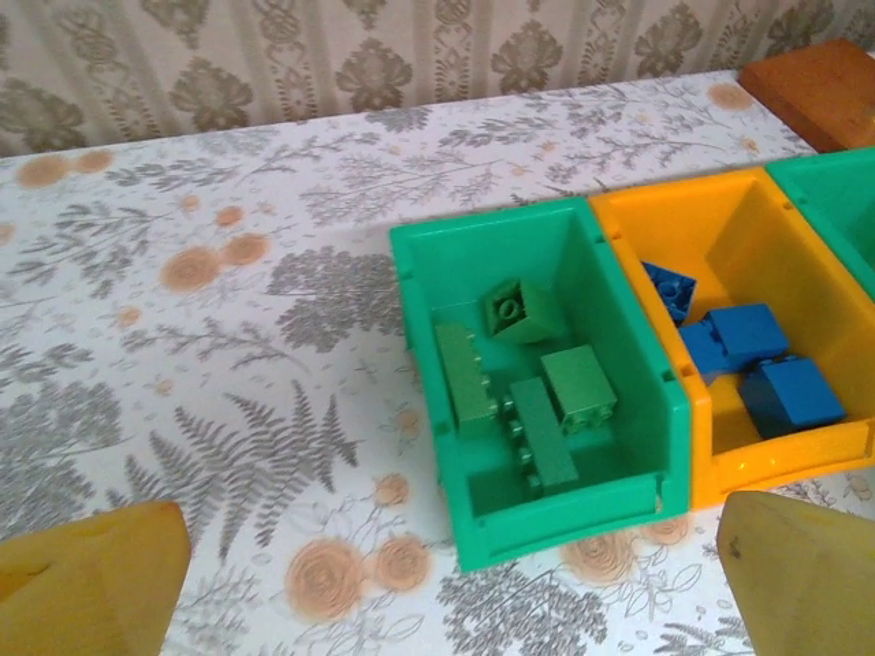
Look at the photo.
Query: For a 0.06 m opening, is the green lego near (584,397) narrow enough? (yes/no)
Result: Yes
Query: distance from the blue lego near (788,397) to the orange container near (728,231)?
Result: 0.123 m
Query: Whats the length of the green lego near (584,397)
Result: 0.047 m
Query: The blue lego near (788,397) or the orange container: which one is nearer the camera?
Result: The blue lego
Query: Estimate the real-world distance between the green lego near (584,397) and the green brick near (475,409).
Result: 0.062 m
